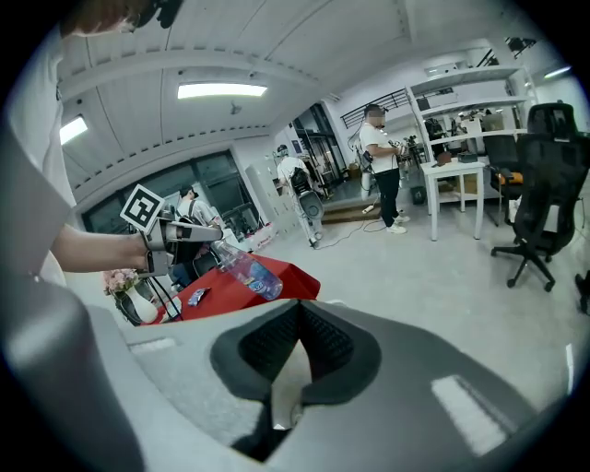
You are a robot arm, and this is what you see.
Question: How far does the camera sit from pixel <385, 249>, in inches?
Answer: about 58.5 in

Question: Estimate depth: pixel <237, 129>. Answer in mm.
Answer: about 2723 mm

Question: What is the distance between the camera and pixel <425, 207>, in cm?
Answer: about 181.7 cm

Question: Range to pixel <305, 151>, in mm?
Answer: about 4460 mm

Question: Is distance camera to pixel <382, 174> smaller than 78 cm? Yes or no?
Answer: no

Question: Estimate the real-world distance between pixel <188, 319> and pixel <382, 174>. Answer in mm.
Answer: about 2043 mm

